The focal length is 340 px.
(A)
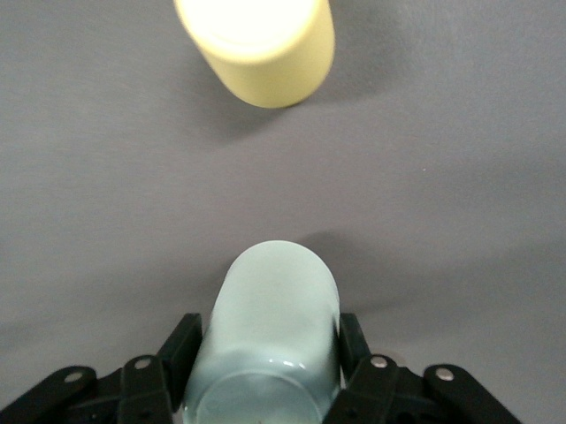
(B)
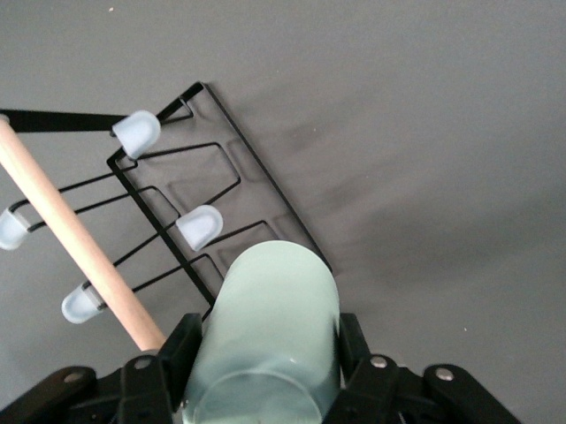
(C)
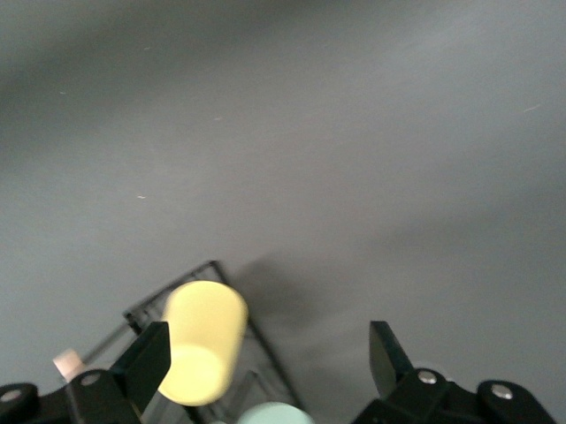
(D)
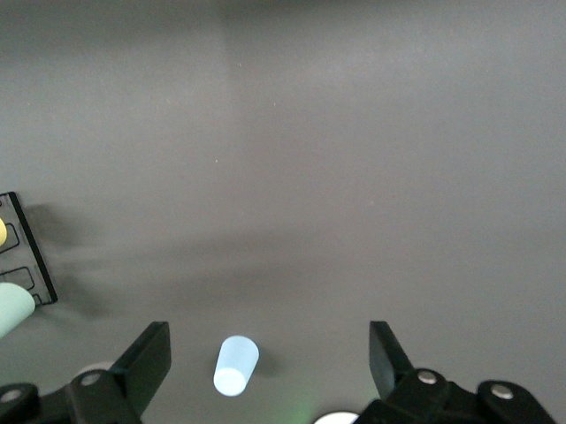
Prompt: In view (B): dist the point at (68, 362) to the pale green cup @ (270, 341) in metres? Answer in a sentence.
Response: The direct distance between the point at (68, 362) and the pale green cup @ (270, 341) works out to 0.423 meters.

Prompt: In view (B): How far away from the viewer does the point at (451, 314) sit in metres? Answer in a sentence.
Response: Measured from the camera, the point at (451, 314) is 0.341 meters away.

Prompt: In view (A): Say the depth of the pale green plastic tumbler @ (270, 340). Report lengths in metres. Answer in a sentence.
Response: The depth at the pale green plastic tumbler @ (270, 340) is 0.118 meters.

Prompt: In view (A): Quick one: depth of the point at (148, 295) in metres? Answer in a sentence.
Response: The distance from the camera to the point at (148, 295) comes out to 0.245 meters.

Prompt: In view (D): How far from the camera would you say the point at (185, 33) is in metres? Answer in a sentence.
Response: The distance from the camera to the point at (185, 33) comes out to 0.529 meters.

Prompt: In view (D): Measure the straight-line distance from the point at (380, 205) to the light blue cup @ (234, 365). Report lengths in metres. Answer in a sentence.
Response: The segment joining the point at (380, 205) and the light blue cup @ (234, 365) has a length of 0.372 meters.

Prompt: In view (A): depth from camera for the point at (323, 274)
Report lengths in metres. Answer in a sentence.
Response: From where the picture was taken, the point at (323, 274) is about 0.174 meters away.

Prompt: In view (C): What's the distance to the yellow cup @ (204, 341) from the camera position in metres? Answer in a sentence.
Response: The range from the camera to the yellow cup @ (204, 341) is 0.259 meters.

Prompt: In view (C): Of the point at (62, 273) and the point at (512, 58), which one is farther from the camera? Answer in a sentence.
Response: Of the two, the point at (512, 58) and the point at (62, 273), the farther is the point at (62, 273).

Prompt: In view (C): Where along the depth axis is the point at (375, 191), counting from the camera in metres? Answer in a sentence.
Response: Along the camera's viewing axis, the point at (375, 191) is 0.385 meters out.

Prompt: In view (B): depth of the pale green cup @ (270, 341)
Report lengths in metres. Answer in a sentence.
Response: The estimated depth of the pale green cup @ (270, 341) from the camera is 0.118 meters.

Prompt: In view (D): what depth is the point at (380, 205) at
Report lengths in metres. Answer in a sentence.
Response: The distance from the camera to the point at (380, 205) is 0.575 meters.

